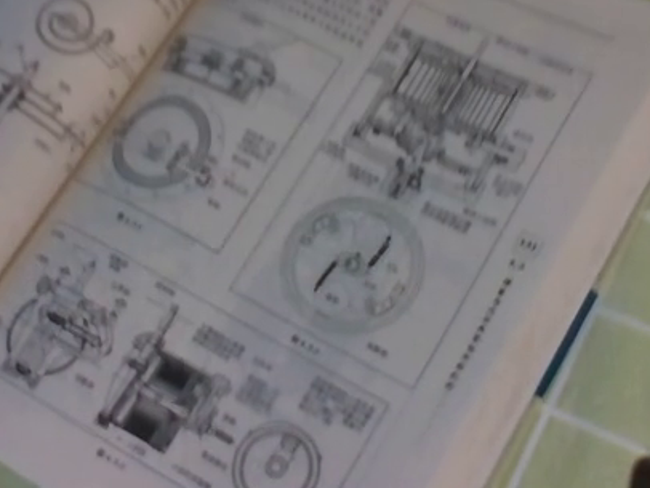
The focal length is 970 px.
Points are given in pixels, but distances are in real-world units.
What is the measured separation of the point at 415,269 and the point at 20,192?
0.16m

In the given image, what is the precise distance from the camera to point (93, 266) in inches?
14.92

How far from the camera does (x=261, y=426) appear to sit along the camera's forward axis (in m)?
0.35

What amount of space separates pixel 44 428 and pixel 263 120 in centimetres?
14.7

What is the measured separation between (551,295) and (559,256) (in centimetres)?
1.6

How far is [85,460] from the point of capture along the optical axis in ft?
1.15

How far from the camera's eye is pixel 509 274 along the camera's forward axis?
36.8 centimetres

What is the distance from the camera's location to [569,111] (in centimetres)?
39.5

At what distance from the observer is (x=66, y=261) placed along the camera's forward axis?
38.2 centimetres

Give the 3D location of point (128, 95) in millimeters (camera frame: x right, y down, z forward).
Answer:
(-83, -63, 411)

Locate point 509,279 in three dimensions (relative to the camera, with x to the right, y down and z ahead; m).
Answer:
(0.070, 0.013, 0.368)

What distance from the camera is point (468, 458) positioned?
0.35m

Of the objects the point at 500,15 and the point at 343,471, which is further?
the point at 500,15

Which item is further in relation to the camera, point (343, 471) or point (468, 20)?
point (468, 20)

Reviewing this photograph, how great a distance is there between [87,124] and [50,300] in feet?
0.24

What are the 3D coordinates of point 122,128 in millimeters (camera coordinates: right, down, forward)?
(-83, -47, 400)

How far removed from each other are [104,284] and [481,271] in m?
0.14

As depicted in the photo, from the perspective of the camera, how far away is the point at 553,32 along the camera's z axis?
414mm

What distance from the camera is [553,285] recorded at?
370 millimetres

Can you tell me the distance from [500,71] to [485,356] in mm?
124
